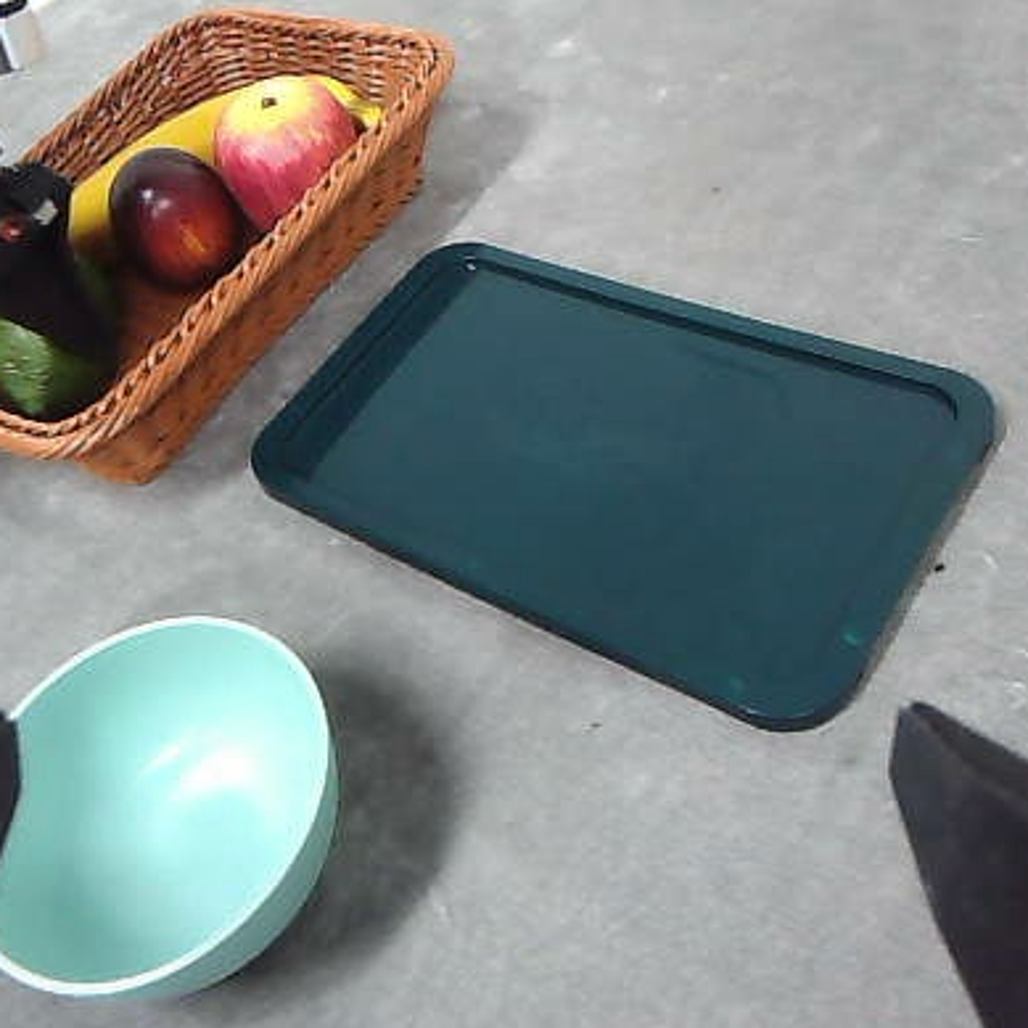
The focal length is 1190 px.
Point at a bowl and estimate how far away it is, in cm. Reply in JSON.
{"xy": [157, 807], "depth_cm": 41.0}
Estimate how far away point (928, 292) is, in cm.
48.7
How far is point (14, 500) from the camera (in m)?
0.54
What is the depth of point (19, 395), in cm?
52.7
